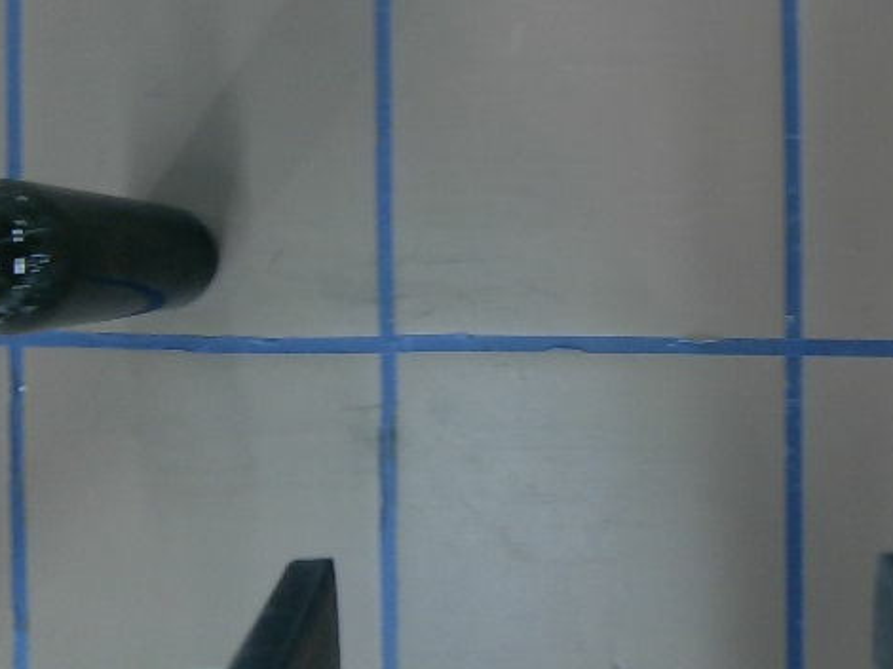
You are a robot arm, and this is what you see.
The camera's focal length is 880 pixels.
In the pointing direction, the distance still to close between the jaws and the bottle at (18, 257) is 22.3 centimetres.
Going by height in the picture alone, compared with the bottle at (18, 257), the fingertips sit lower.
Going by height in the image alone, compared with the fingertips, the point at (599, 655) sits lower.
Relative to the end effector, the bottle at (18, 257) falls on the left.
